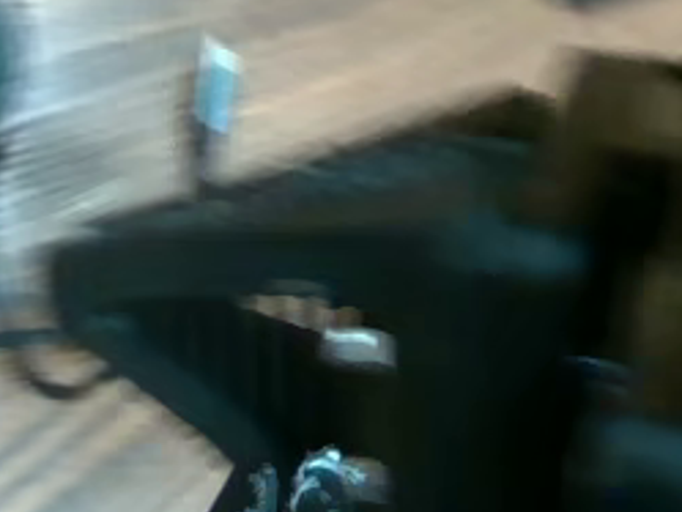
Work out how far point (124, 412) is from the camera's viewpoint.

Seen from the camera, point (124, 412) lies at a depth of 28.0cm.

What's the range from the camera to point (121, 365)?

In camera coordinates, point (121, 365) has a depth of 14.3cm.

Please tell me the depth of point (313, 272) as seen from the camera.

The camera depth at point (313, 272) is 11.3cm.

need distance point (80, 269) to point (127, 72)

The straight-line distance between point (80, 269) and point (127, 72) is 16.8cm.

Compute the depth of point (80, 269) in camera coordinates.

In this image, the depth of point (80, 269) is roughly 14.0cm.

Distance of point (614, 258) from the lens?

Point (614, 258) appears at a camera distance of 10.8cm.

